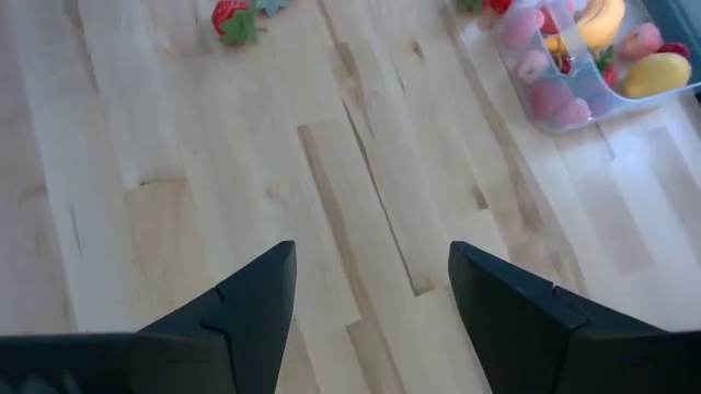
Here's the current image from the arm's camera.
* **the strawberry near (x=551, y=96) from gripper fingertips:** 262 mm
* **the banana near (x=599, y=22) from gripper fingertips:** 348 mm
